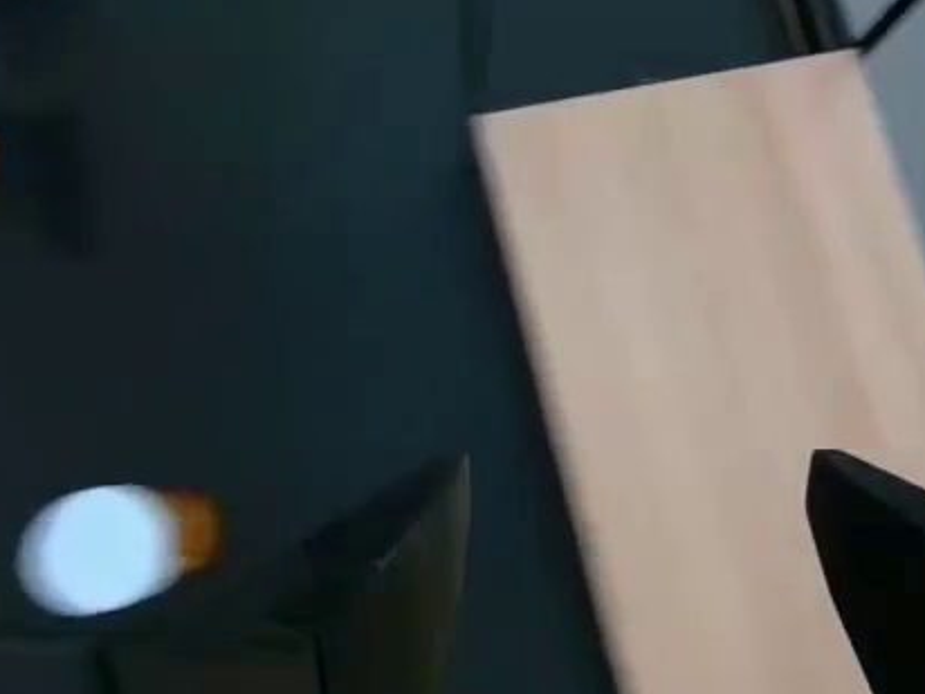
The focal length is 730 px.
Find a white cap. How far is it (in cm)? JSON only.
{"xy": [97, 562], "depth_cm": 26.3}
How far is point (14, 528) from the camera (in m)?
0.320
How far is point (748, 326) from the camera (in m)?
0.333
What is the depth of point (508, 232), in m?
0.327
